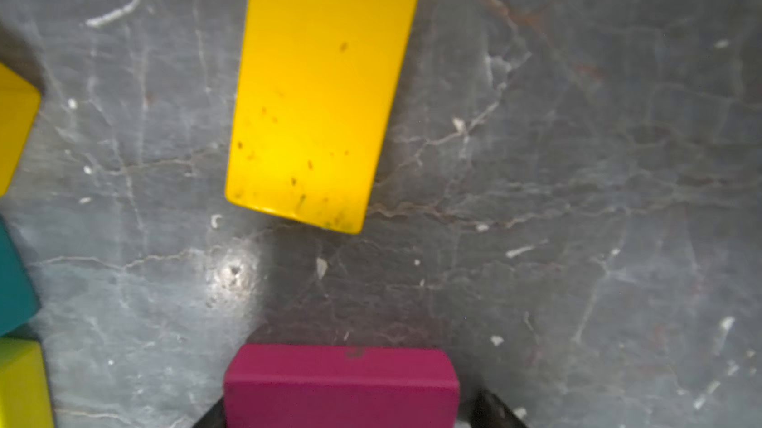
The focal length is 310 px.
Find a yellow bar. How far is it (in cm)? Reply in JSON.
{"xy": [330, 12], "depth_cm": 5.3}
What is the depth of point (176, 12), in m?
0.067
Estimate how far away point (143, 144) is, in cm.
7.4
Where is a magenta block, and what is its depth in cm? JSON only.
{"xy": [323, 406], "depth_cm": 7.7}
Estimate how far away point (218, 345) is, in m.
0.089
